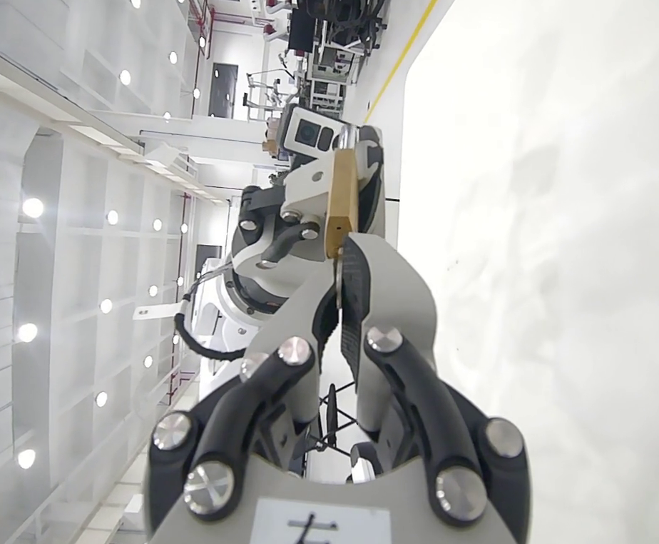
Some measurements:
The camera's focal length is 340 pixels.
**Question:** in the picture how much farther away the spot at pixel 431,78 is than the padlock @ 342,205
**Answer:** 0.37 meters

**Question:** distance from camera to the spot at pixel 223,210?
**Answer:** 6.17 meters

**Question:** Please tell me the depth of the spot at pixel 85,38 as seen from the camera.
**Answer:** 3.36 meters

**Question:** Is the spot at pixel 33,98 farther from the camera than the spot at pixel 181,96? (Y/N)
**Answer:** N

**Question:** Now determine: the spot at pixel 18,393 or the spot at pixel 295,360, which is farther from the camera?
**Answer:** The spot at pixel 18,393

